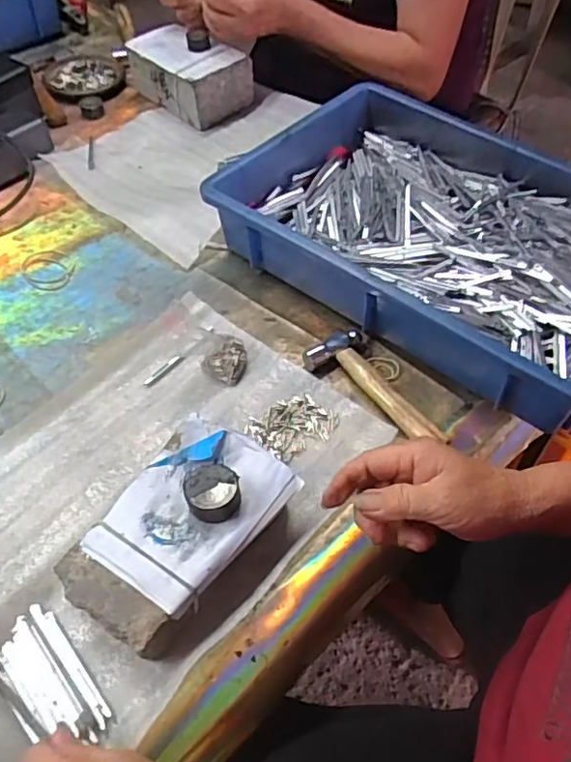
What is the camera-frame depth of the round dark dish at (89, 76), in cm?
85.5
